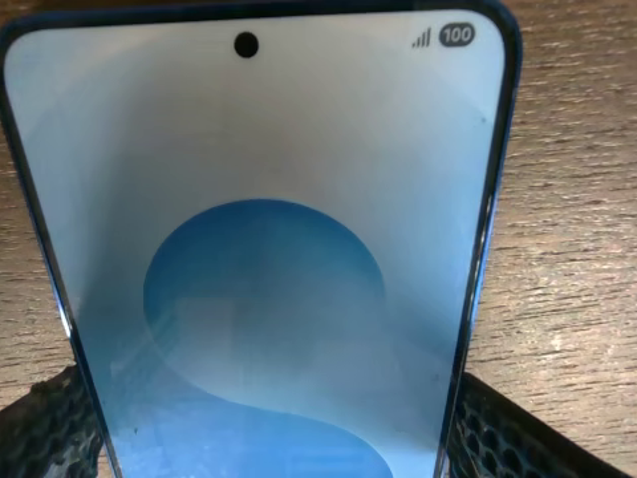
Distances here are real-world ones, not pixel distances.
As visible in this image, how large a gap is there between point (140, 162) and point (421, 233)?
0.142 ft

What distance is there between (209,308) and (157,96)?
1.38 inches

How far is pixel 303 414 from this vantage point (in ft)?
0.276

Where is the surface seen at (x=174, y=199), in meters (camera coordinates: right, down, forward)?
(-0.022, -0.006, 0.063)

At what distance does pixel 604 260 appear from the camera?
8.9 centimetres

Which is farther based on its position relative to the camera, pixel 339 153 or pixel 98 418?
pixel 98 418

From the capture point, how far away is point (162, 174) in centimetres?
6.1

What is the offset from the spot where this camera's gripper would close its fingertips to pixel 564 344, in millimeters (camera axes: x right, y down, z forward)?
(62, -11, 3)

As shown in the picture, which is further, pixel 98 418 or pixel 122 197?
pixel 98 418

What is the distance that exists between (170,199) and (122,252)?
0.042 feet

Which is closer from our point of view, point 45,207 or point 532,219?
point 45,207

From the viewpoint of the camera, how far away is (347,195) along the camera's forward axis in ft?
0.211

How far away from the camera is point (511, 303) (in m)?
0.092

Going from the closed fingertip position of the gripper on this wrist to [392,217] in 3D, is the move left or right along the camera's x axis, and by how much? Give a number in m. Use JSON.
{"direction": "right", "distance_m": 0.020}

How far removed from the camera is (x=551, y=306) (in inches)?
3.65

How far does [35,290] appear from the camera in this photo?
0.084m

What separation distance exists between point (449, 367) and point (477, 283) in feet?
0.058

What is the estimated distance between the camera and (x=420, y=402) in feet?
0.279

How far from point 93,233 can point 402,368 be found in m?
0.058

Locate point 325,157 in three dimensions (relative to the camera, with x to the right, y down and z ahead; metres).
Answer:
(0.001, -0.012, 0.062)

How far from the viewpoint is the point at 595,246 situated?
3.44 inches

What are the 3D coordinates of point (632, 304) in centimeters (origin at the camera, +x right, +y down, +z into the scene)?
(6.4, 1.4, 9.4)

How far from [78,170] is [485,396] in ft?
0.274

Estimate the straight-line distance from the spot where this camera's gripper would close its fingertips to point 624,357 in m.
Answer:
0.077
